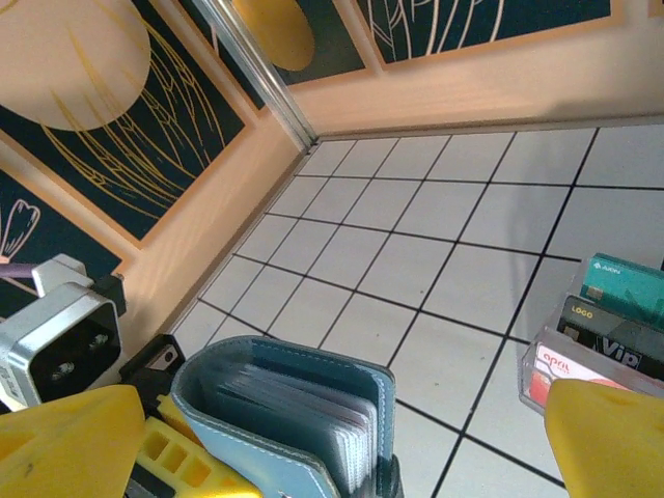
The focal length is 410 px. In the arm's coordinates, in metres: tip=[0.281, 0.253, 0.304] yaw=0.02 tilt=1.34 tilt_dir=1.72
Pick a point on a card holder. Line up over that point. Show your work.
Card holder: at (284, 471)
Spot straight below the gripper: below the image
Error right in the image ≈ -0.041 m
Error up in the image ≈ 0.005 m
Image right, in the arm's axes = (cos(yaw), sin(yaw)) = (cos(0.02), sin(0.02)) = (1.000, 0.020)
Image up, in the arm's axes = (-sin(yaw), cos(yaw)) = (-0.020, 1.000)
Move = error right · image right + error up · image up = -0.041 · (1.000, 0.020) + 0.005 · (-0.020, 1.000) = (-0.041, 0.004) m
Target = tip + move = (0.281, 0.253) + (-0.041, 0.004) = (0.240, 0.257) m
Distance to move = √((-0.041)² + 0.004²) = 0.041 m
Lined up before moving (within 0.02 m)? 0.041 ≥ 0.02, so no
